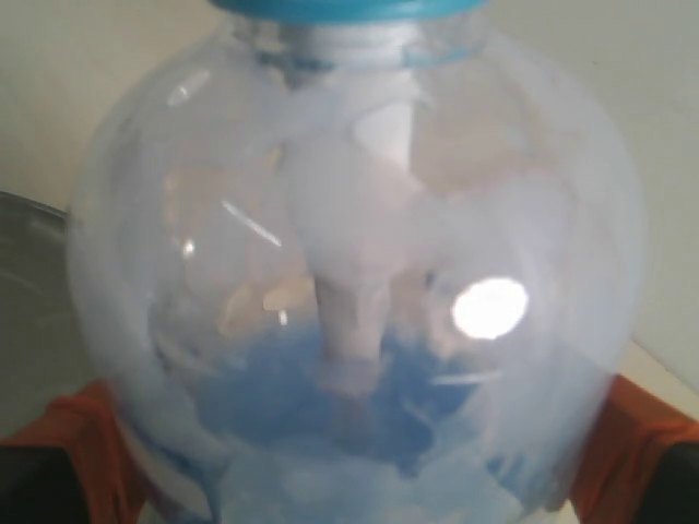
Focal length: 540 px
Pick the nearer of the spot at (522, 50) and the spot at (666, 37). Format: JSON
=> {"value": "spot at (666, 37)"}
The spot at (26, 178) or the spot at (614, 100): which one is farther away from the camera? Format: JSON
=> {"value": "spot at (614, 100)"}
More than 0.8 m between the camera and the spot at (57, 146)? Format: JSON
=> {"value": false}
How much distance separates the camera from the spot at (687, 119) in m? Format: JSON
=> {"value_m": 0.349}
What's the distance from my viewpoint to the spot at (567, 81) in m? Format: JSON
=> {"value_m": 0.392}
